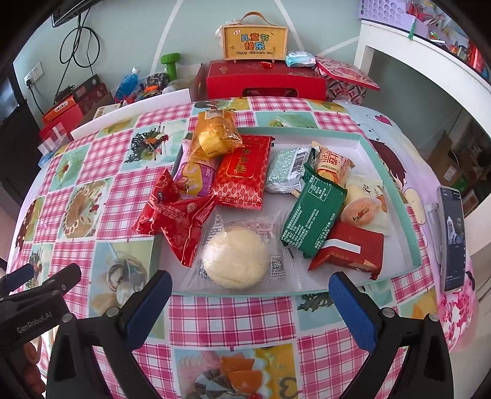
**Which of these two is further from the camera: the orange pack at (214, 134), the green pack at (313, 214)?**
the orange pack

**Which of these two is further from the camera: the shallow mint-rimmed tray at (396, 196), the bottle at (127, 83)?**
the bottle

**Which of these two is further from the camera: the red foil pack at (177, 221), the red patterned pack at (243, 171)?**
the red patterned pack

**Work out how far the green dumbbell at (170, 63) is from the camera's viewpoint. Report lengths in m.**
0.454 m

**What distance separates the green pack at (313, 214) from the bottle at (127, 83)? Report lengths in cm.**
74.5 cm

